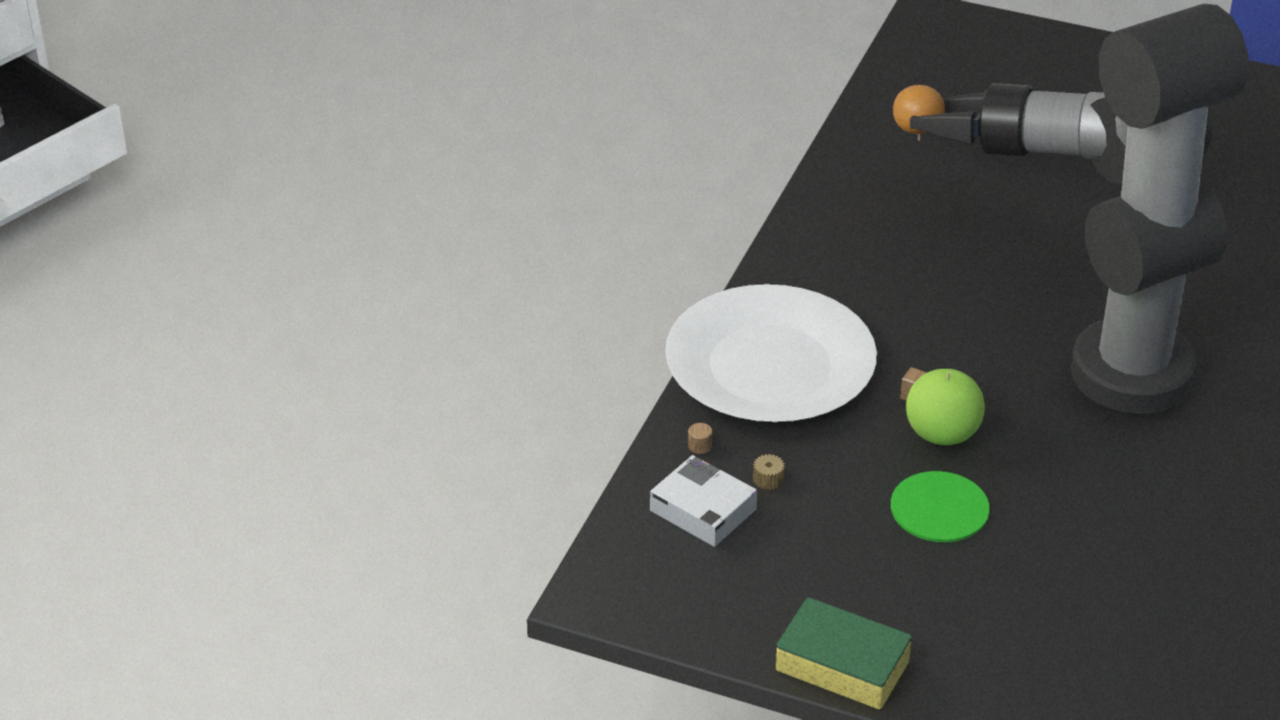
I need to know: is the surface at (658, 384) over 1.5 meters from the camera? Yes
how far is the cylinder at (700, 438) from the surface at (814, 634) in real life
Report lengths in m. Number only. 0.31
Verify: the plate at (771, 352) has smaller depth from the camera than the surface at (121, 383). Yes
How far is the coaster at (940, 506) away from the plate at (771, 352) in m? Number only. 0.30
I need to know: is the gear at (768, 472) over 6.1 meters from the camera? No
I'm checking: the coaster at (940, 506) further than 1 meter from the camera? Yes
